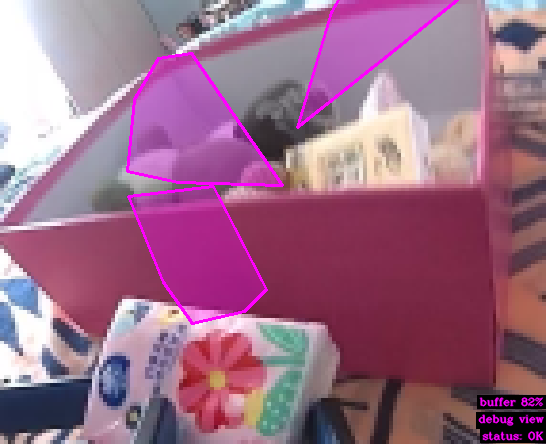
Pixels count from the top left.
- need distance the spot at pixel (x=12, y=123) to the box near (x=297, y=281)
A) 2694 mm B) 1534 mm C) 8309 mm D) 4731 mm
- A) 2694 mm
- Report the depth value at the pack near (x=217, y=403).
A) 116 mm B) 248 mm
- A) 116 mm
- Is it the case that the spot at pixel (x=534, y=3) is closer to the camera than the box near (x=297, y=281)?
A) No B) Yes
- A) No
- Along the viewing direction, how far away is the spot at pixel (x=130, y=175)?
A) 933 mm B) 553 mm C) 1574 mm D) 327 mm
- D) 327 mm
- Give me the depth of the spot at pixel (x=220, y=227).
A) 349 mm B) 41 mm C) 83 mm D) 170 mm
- D) 170 mm
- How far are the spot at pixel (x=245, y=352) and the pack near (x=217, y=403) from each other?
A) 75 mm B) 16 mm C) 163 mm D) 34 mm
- B) 16 mm
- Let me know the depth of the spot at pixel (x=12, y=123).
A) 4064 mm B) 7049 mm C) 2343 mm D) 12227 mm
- C) 2343 mm
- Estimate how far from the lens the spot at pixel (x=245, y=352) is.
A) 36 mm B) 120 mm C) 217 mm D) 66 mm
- B) 120 mm
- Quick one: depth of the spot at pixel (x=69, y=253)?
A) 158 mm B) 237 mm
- B) 237 mm
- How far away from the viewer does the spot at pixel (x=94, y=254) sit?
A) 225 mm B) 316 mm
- A) 225 mm
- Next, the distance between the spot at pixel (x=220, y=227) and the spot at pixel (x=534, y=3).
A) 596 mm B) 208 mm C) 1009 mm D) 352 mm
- C) 1009 mm
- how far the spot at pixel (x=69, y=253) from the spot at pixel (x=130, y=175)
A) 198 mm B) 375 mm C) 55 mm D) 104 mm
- D) 104 mm
